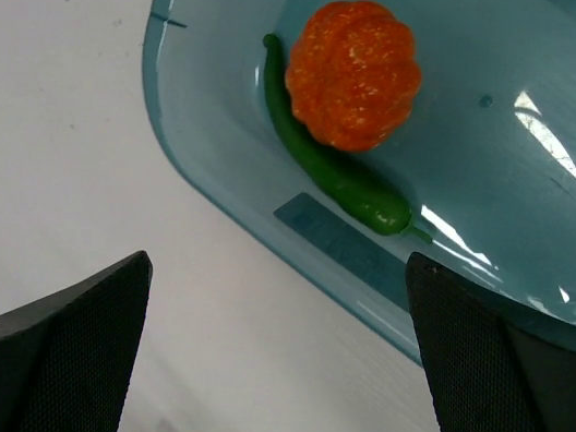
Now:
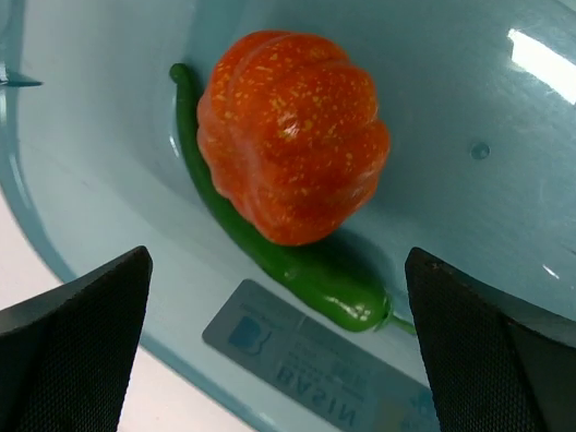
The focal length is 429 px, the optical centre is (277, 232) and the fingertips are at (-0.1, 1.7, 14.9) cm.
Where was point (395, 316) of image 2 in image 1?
[414, 227]
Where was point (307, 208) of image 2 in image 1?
[363, 111]
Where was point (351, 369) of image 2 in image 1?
[379, 259]
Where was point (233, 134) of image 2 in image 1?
[318, 61]
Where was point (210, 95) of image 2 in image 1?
[303, 36]
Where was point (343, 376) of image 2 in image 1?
[373, 261]
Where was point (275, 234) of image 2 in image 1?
[336, 134]
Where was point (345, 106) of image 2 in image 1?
[395, 42]
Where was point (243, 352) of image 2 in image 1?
[303, 229]
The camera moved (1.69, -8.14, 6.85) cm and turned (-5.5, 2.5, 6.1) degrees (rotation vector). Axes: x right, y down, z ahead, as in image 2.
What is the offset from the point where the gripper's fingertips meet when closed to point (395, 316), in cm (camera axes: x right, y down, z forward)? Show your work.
Match in image 1: (414, 227)
Lens distortion: small
With the camera's turn undone = (414, 227) rotated by (5.5, -2.5, -6.1) degrees = (391, 173)
Shift in y = 173 - 316 = -143 px
Pixels from centre = 173 - 232 = -59 px
Depth = (focal length * move down - pixels from centre * move ahead) / shift = (429 * (-8.14) - (-59) * 6.85) / (-143) = (-3492.06 - (-404.15)) / (-143) = -3087.91 / (-143) = 21.6 cm
Right of the camera = (x - centre x) * depth / focal length = (395 - 277) * 21.6 / 429 = 5.9 cm
Down from the camera = (y - centre y) * depth / focal length = (316 - 232) * 21.6 / 429 = 4.2 cm
Offset = (right, down, depth) - fingertips = (5.9, 4.2, 21.6) - (-0.1, 1.7, 14.9) = (6.0, 2.5, 6.7) cm
Would closing now pinch that exact spot? no
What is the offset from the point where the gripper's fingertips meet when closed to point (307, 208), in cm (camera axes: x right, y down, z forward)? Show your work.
Match in image 1: (363, 111)
Lens distortion: small
With the camera's turn undone = (363, 111) rotated by (5.5, -2.5, -6.1) degrees = (330, 58)
Shift in y = 58 - 208 = -150 px
Pixels from centre = 58 - 232 = -174 px
Depth = (focal length * move down - pixels from centre * move ahead) / shift = (429 * (-8.14) - (-174) * 6.85) / (-150) = (-3492.06 - (-1191.9)) / (-150) = -2300.16 / (-150) = 15.3 cm
Right of the camera = (x - centre x) * depth / focal length = (307 - 277) * 15.3 / 429 = 1.1 cm
Down from the camera = (y - centre y) * depth / focal length = (208 - 232) * 15.3 / 429 = -0.9 cm
Offset = (right, down, depth) - fingertips = (1.1, -0.9, 15.3) - (-0.1, 1.7, 14.9) = (1.2, -2.6, 0.4) cm
Would closing now pinch that exact spot? no
